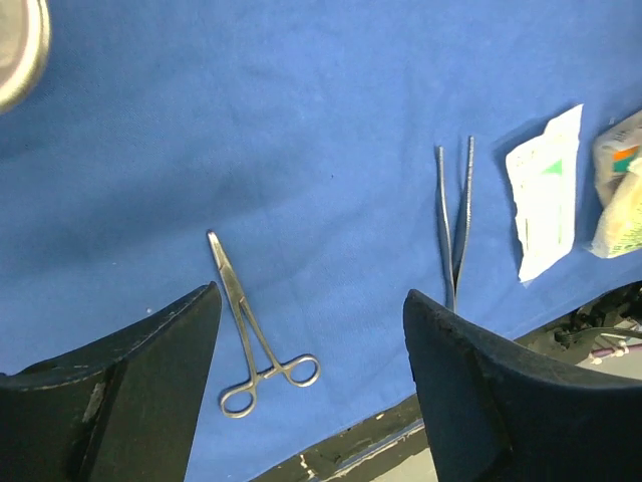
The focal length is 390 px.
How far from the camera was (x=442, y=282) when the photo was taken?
275 millimetres

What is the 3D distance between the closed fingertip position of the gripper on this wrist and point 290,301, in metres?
0.08

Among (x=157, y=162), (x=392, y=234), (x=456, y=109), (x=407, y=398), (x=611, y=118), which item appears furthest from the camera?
(x=407, y=398)

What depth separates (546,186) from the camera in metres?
0.26

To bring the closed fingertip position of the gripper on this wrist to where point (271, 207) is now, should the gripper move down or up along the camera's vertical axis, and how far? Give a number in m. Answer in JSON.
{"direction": "up", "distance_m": 0.037}

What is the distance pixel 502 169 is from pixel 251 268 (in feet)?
0.54

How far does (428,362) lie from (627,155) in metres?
0.23

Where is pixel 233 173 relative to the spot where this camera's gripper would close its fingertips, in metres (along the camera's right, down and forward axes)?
(-0.035, -0.051, 0.030)

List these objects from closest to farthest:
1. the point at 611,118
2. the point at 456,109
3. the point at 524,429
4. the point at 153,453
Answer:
the point at 524,429, the point at 153,453, the point at 456,109, the point at 611,118

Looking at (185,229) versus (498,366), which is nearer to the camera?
(498,366)

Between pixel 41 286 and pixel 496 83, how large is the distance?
0.25 metres

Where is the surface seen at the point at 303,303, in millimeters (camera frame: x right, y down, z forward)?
(-6, 36, 235)

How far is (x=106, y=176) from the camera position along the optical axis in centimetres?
16.0

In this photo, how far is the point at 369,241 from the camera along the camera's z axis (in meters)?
0.23

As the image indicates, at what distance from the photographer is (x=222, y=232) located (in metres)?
0.19

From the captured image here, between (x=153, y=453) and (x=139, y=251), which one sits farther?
(x=139, y=251)

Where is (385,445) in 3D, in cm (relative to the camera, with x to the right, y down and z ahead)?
(6.8, 19.1, 36.9)

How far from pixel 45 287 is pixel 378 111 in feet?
0.57

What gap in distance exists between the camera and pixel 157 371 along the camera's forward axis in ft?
0.30

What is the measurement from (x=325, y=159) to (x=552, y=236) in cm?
20.0

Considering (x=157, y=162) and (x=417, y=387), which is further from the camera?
(x=157, y=162)

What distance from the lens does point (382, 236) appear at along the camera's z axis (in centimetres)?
23.3

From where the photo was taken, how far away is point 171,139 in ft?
0.53

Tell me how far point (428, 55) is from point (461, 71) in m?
0.02

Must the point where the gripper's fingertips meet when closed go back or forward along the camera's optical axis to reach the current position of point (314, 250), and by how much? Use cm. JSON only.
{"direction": "forward", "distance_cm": 6.9}

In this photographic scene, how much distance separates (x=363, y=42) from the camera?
17.3cm

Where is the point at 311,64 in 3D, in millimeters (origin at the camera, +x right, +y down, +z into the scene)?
(-1, -77, 169)
